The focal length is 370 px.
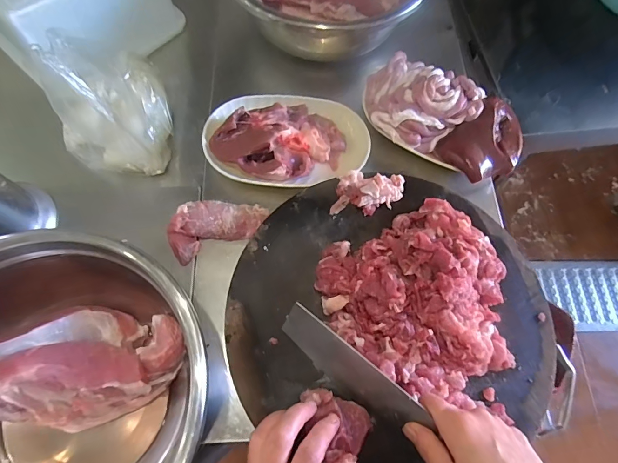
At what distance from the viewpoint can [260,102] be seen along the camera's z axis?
52.7cm

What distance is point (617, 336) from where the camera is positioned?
1178 millimetres

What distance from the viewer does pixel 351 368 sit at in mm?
348

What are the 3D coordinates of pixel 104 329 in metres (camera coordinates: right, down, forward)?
(-0.203, 0.097, 0.370)

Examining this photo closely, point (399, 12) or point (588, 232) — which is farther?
point (588, 232)

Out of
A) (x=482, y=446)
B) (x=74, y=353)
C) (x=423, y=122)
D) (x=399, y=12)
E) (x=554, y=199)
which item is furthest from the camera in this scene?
(x=554, y=199)

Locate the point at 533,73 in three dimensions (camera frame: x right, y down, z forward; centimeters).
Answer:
(49.5, -34.9, 80.2)

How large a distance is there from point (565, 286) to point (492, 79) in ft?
3.168

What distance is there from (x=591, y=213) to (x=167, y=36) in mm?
1551

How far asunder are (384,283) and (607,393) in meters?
1.212

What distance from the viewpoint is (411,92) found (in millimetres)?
499

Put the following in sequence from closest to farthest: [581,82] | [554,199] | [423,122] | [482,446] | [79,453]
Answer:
[482,446] → [79,453] → [423,122] → [581,82] → [554,199]

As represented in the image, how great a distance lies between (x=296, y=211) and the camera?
0.439 meters

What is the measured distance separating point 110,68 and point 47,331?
0.387 metres

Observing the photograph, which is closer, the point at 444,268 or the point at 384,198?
the point at 444,268

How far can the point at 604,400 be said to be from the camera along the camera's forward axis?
109.7cm

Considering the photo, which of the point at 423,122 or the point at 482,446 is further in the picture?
the point at 423,122

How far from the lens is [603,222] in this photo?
139.3 centimetres

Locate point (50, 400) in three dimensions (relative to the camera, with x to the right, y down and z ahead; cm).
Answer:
(-23.8, 15.6, 34.4)

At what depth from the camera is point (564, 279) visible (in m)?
1.246

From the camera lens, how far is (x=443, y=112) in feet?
1.575

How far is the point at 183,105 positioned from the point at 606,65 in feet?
2.544

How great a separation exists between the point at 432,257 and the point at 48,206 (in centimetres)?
46.9
